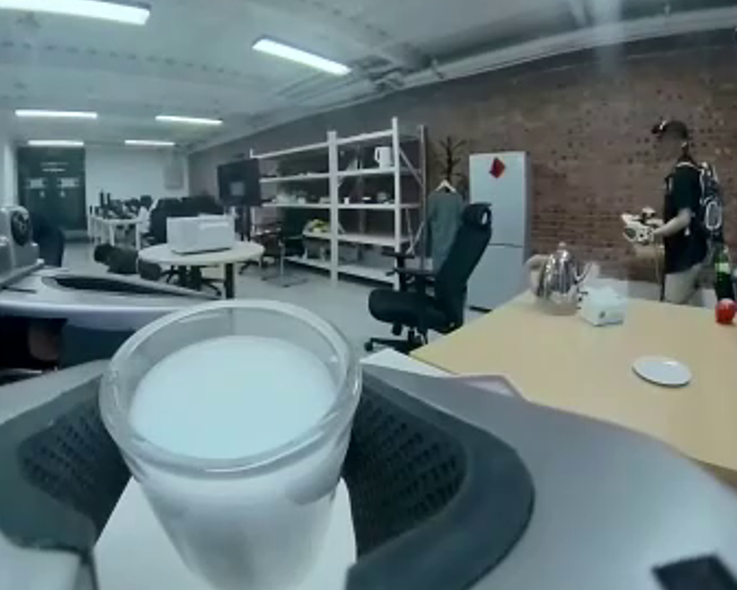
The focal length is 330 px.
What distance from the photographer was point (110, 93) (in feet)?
10.530

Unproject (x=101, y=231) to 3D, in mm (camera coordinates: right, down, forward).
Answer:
(-4988, -986, 4888)

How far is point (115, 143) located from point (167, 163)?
1103 mm

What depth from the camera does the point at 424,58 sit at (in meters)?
3.580

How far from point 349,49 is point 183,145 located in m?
3.731

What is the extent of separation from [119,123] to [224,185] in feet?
7.544

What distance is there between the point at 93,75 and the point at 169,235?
2910mm

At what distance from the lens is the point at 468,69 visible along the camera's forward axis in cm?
314.5

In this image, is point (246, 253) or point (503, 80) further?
point (503, 80)

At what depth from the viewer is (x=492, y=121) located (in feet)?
11.366

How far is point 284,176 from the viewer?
489.0cm

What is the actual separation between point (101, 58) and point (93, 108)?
1.614 metres

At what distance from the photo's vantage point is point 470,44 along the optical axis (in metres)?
3.328

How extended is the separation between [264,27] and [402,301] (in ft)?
9.147

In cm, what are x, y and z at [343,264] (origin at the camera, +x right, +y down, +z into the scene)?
(-33.6, -41.7, 470.6)

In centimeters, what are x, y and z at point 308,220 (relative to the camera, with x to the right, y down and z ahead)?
(-86.5, -109.7, 487.3)

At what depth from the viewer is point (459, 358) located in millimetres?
931

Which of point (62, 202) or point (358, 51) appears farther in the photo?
point (62, 202)

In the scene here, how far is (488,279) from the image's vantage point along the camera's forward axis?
3392 mm

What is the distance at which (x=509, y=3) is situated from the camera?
7.876 ft

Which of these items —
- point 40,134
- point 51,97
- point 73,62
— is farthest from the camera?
point 40,134

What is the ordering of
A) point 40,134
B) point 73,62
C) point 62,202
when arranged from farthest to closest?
point 62,202 → point 40,134 → point 73,62

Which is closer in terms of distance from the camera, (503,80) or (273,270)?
(503,80)
